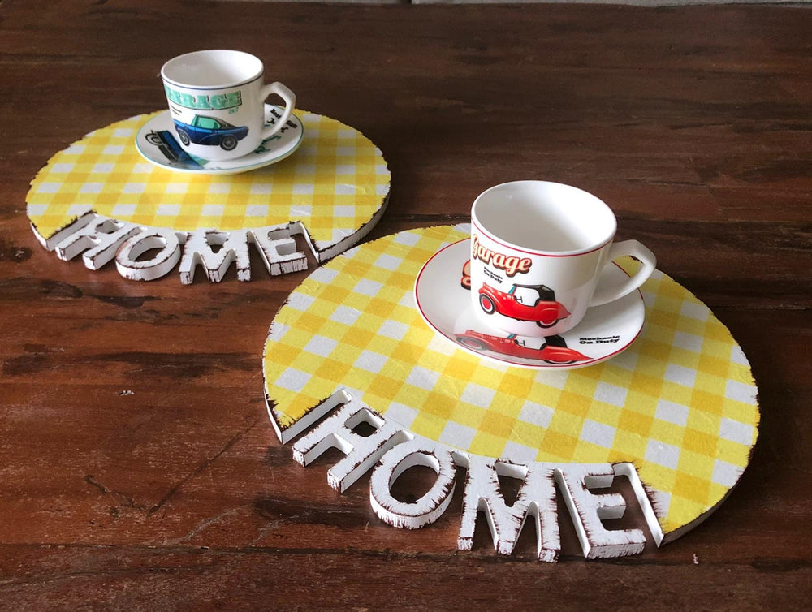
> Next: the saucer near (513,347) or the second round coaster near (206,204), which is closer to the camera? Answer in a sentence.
Of the saucer near (513,347) and the second round coaster near (206,204), the shallower in depth is the saucer.
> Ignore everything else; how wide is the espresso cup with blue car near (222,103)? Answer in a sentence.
Edge to edge, the espresso cup with blue car near (222,103) spans 8.4 cm.
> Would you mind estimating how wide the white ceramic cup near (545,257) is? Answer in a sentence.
For the white ceramic cup near (545,257), the width is 9.4 cm.
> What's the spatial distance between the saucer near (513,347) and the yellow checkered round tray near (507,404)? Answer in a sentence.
Measured point to point, the saucer near (513,347) and the yellow checkered round tray near (507,404) are 3.4 cm apart.
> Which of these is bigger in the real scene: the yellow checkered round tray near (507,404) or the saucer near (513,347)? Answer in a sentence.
Size-wise, of the yellow checkered round tray near (507,404) and the saucer near (513,347), the bigger one is the yellow checkered round tray.
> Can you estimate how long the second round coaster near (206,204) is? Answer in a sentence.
A ruler laid along the second round coaster near (206,204) would read about 22.8 cm.
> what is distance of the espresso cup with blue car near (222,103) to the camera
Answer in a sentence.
The camera sees the espresso cup with blue car near (222,103) at a depth of 70.4 cm.
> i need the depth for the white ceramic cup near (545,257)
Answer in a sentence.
The camera sees the white ceramic cup near (545,257) at a depth of 54.8 cm.
